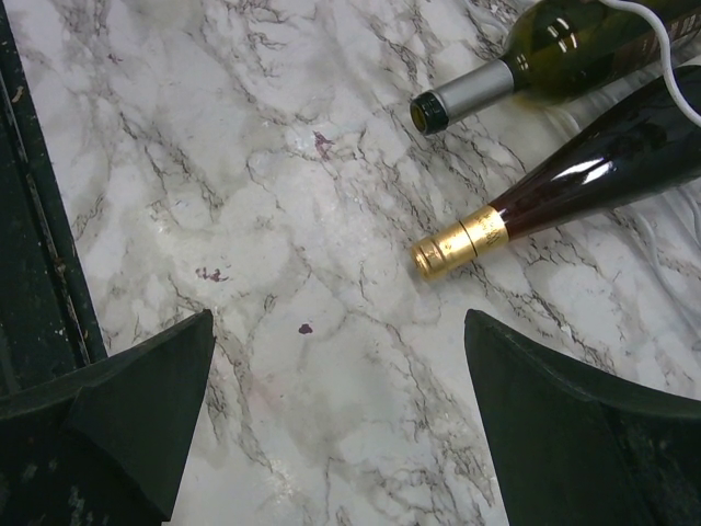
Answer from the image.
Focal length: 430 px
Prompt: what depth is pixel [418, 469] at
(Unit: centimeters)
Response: 28.7

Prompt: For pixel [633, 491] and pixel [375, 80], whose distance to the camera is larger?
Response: pixel [375, 80]

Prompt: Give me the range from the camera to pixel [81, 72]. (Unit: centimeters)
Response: 36.8

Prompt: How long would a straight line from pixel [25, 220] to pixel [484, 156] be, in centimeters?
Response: 36.9

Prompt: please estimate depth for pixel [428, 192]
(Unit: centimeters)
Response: 33.4

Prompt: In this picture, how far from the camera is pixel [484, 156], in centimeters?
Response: 34.0

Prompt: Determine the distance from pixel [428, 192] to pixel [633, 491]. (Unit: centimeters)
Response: 28.7

